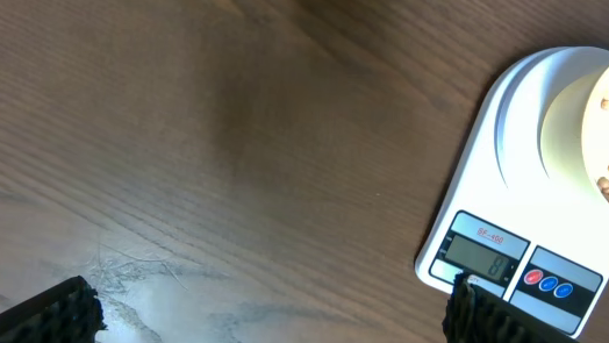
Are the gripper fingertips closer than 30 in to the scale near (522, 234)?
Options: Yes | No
Yes
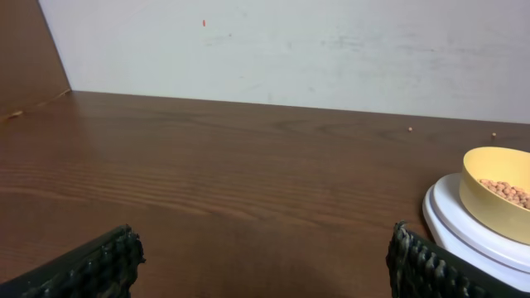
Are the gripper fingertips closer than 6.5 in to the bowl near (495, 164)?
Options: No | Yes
No
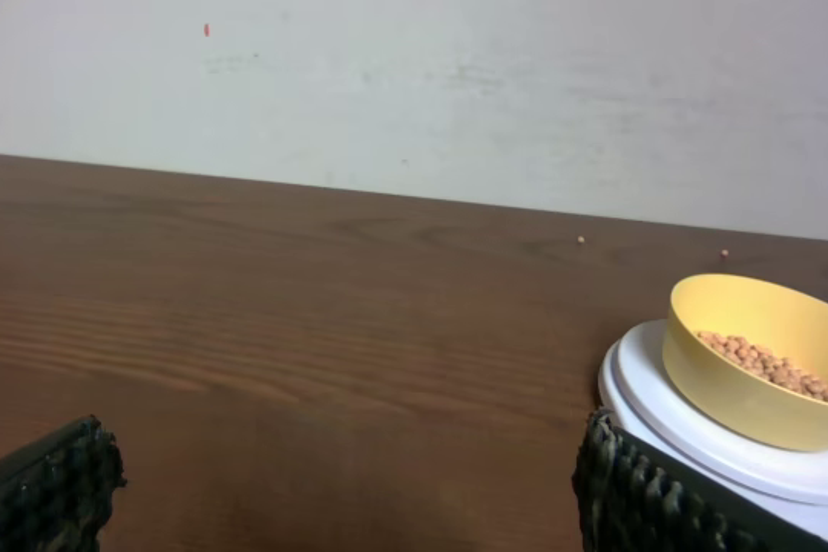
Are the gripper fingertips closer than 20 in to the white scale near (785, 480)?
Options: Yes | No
Yes
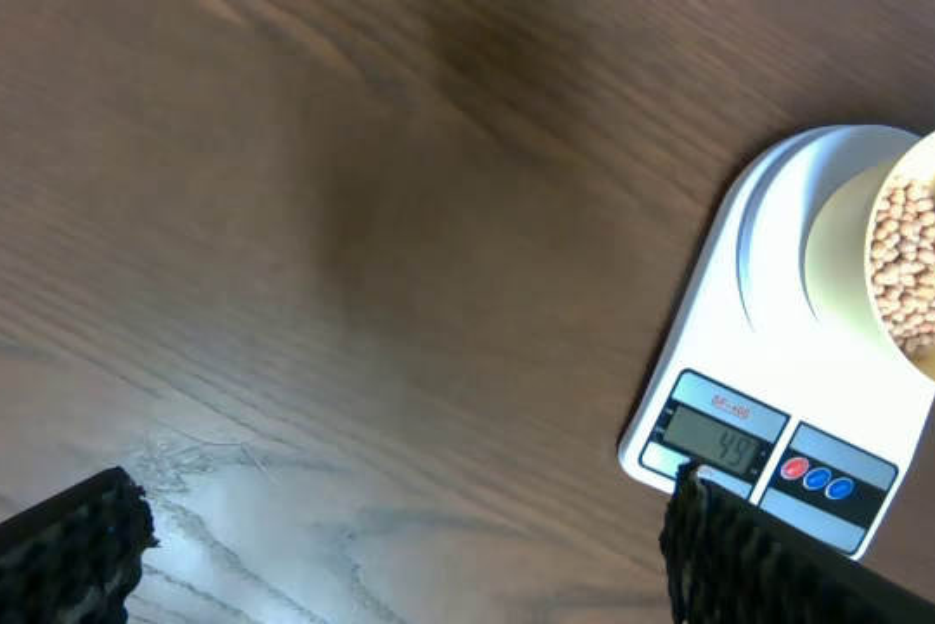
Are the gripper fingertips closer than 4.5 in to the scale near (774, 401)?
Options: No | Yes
No
